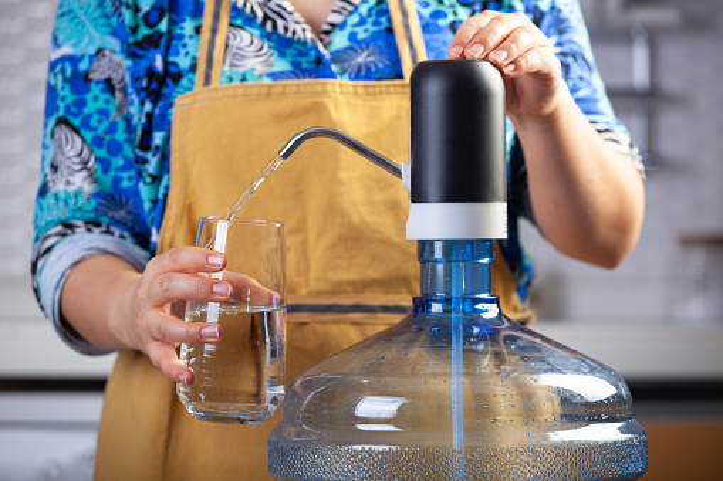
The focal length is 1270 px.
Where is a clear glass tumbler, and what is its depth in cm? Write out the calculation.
Location: (243, 324)
Opposite edges: (230, 423), (252, 219)
Apparent span = sqrt((252 - 230)**2 + (423 - 219)**2) = 205 px
Actual span ~ 16.0 cm
Distance = focal length * actual span / apparent span = 1270 * 16.0 / 205 = 99.1 cm
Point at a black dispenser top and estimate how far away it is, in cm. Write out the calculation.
Location: (458, 151)
Opposite edges: (456, 61), (458, 237)
Apparent span = sqrt((458 - 456)**2 + (237 - 61)**2) = 176 px
Actual span ~ 11.6 cm
Distance = focal length * actual span / apparent span = 1270 * 11.6 / 176 = 83.7 cm
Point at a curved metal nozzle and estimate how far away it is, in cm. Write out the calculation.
Location: (344, 142)
Opposite edges: (293, 136), (401, 168)
Apparent span = sqrt((401 - 293)**2 + (168 - 136)**2) = 113 px
Actual span ~ 8.2 cm
Distance = focal length * actual span / apparent span = 1270 * 8.2 / 113 = 92.2 cm
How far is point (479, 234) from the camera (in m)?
0.836
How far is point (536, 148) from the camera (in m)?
1.183
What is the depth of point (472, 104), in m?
0.834
